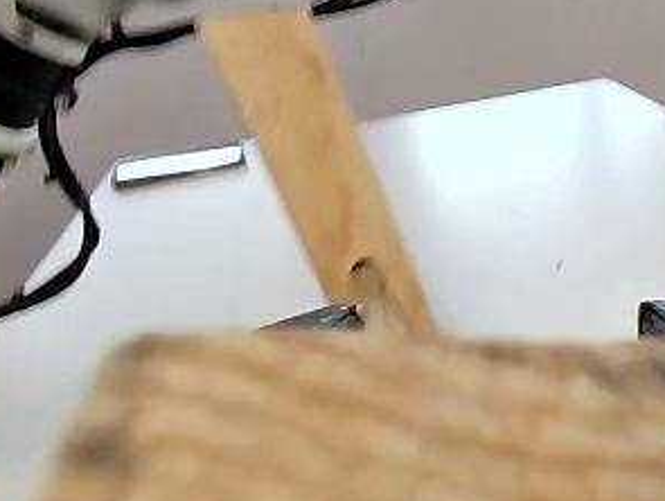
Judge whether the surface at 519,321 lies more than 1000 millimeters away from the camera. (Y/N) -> N
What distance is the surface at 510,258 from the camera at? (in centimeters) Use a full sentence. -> The range from the camera to the surface at 510,258 is 56.1 centimeters.
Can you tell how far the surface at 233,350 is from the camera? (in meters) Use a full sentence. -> The range from the camera to the surface at 233,350 is 0.080 meters.
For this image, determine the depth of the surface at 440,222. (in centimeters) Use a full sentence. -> Seen from the camera, the surface at 440,222 lies at a depth of 66.9 centimeters.
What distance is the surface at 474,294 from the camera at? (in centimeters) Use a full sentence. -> In camera coordinates, the surface at 474,294 has a depth of 52.2 centimeters.
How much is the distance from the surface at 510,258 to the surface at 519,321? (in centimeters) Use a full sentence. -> The straight-line distance between the surface at 510,258 and the surface at 519,321 is 10.4 centimeters.
